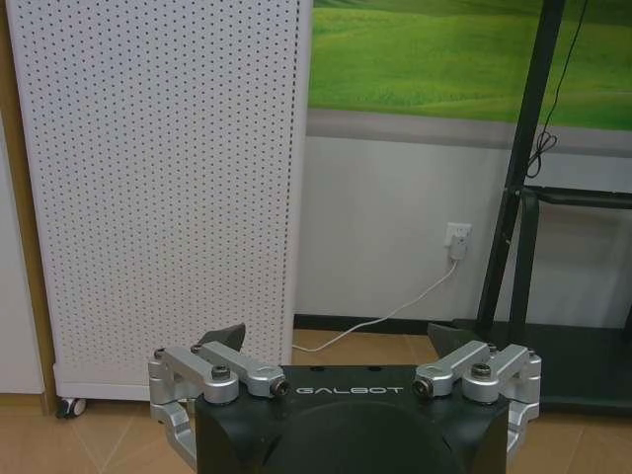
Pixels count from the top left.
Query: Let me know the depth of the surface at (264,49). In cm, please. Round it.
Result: It's 73 centimetres away.
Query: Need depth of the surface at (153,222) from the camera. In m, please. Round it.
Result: The camera is 0.82 metres from the surface at (153,222).
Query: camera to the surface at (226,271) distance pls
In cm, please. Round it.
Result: 86 centimetres.
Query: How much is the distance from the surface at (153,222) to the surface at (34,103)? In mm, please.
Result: The distance is about 312 millimetres.
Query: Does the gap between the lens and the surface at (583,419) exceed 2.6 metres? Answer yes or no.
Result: no
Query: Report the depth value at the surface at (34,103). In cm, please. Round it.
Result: Roughly 74 centimetres.
